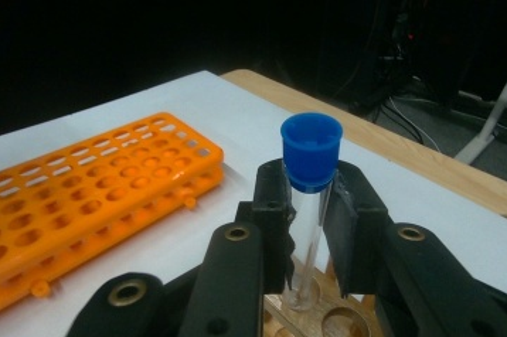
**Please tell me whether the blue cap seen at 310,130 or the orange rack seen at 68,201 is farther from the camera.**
Of the pair the blue cap seen at 310,130 and the orange rack seen at 68,201, the one farther out is the orange rack.

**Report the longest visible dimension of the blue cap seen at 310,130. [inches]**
A ruler laid along the blue cap seen at 310,130 would read about 0.8 in.

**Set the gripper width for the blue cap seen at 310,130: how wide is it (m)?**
Width-wise, the blue cap seen at 310,130 comes in at 0.012 m.

